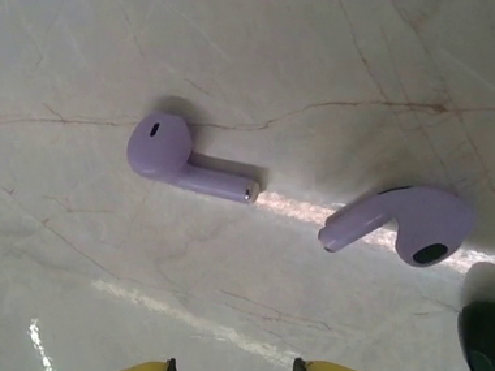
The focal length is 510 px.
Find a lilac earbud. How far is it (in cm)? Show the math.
Location: (435, 221)
Edges: (337, 212), (467, 234)
Apparent span = sqrt((467 - 337)**2 + (234 - 212)**2) = 132 px
Real span ~ 2.7 cm
Depth = focal length * real span / apparent span = 510 * 2.7 / 132 = 10.4 cm
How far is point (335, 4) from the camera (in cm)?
9.7
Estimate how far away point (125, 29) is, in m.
0.12
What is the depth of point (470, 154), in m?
0.10
